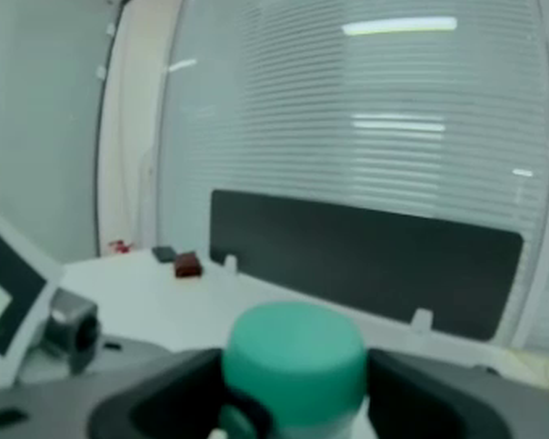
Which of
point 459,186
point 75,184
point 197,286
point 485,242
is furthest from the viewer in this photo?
point 75,184

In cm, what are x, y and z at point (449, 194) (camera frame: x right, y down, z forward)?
(36.0, -5.6, 43.1)

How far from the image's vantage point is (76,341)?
0.279 ft

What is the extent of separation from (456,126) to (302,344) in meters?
0.550

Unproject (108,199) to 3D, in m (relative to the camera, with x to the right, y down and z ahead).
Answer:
(-1.387, -0.181, 1.840)

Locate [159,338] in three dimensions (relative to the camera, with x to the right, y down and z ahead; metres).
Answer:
(-0.214, 0.214, 0.395)

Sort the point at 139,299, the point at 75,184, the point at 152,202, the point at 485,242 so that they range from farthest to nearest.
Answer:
the point at 75,184 > the point at 152,202 > the point at 139,299 > the point at 485,242

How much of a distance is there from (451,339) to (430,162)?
0.384 meters

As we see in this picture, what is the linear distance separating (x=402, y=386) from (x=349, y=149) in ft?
1.802

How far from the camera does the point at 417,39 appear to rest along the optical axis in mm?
437

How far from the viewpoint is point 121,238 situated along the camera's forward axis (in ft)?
6.475

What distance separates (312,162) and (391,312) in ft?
1.327

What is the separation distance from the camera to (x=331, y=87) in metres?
0.560

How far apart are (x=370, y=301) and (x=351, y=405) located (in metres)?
0.483

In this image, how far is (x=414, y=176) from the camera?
47.1 cm

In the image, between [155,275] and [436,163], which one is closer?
[436,163]

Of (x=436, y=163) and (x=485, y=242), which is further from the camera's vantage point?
(x=436, y=163)

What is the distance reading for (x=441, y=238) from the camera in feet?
1.368

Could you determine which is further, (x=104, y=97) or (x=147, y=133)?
(x=147, y=133)

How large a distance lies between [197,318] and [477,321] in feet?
1.913

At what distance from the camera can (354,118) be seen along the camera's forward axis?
535 mm

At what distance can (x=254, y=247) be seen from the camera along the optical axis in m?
0.674

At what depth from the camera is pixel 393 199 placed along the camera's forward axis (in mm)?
498
